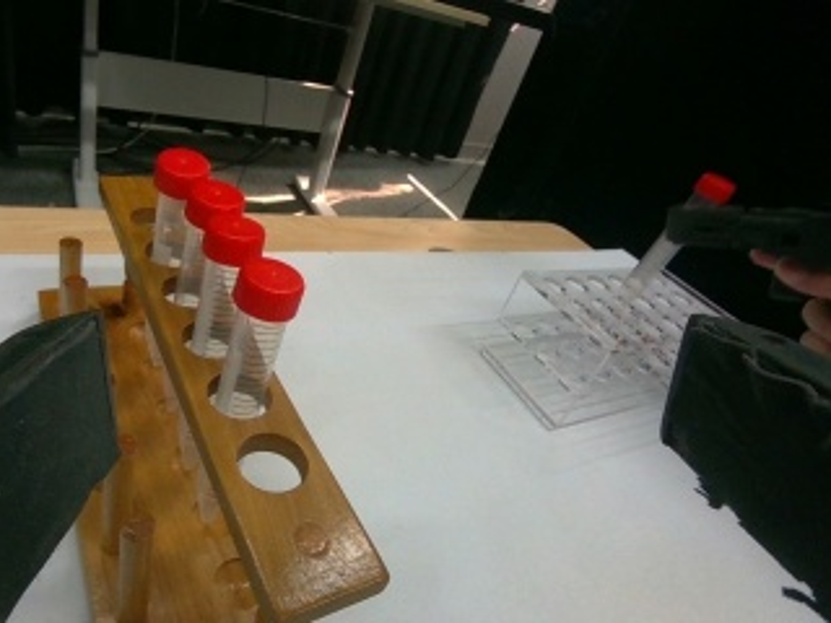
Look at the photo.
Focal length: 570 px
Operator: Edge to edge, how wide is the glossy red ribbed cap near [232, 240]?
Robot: 0.020 m
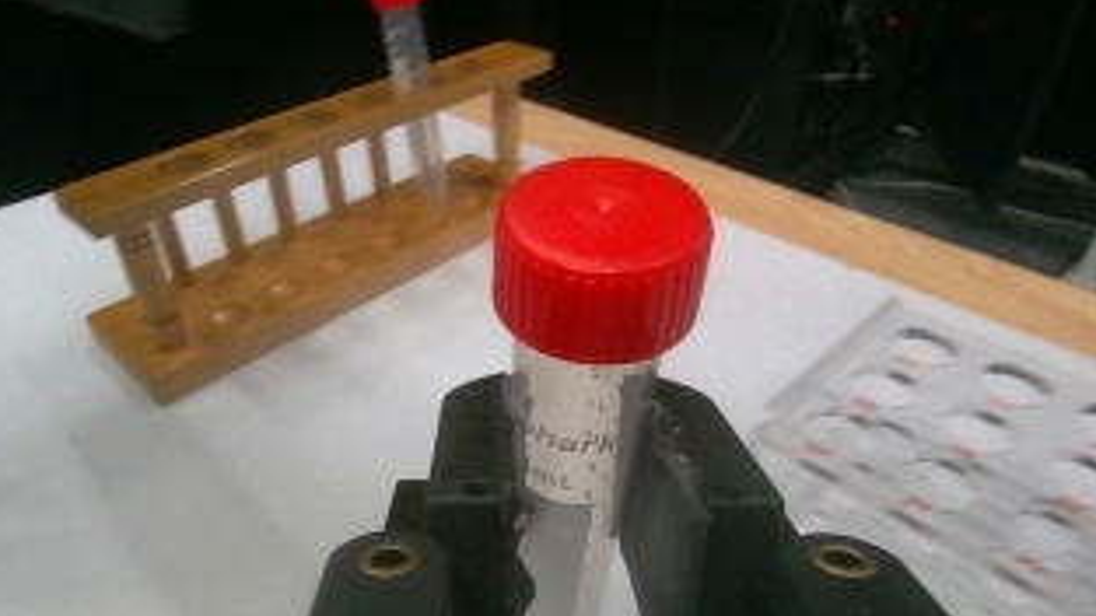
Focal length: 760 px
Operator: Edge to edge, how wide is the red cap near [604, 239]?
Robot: 0.017 m
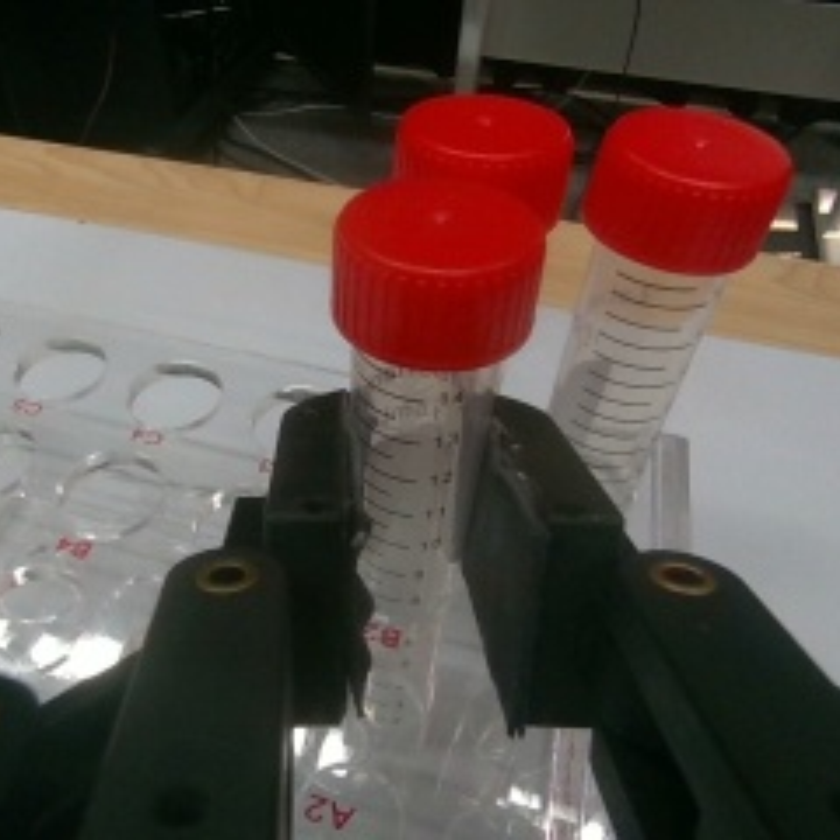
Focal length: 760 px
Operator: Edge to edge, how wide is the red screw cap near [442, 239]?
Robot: 0.016 m
